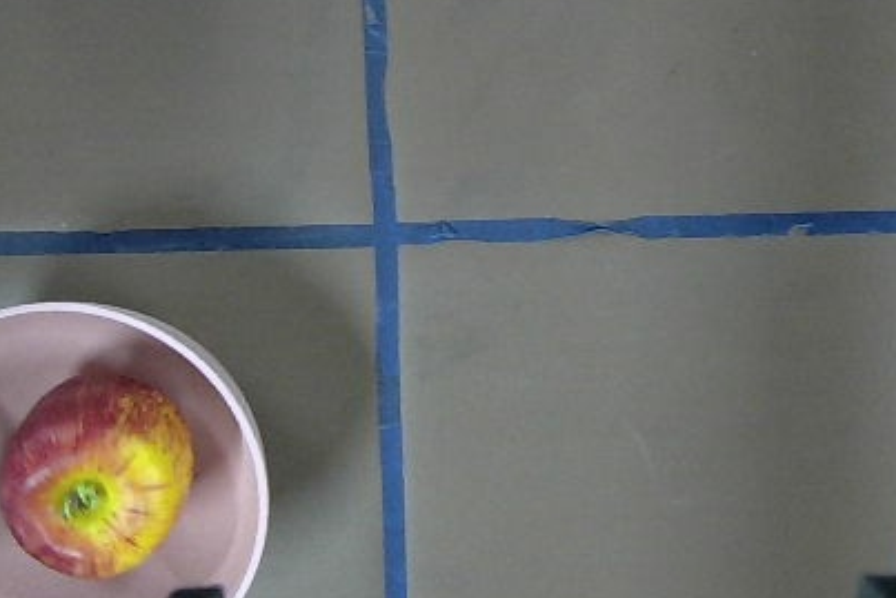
- Does the apple stretch wider than 5.3 centimeters? Reply YES or NO.
- YES
- How far off is the apple from whoever took this picture?
- 38.9 centimeters
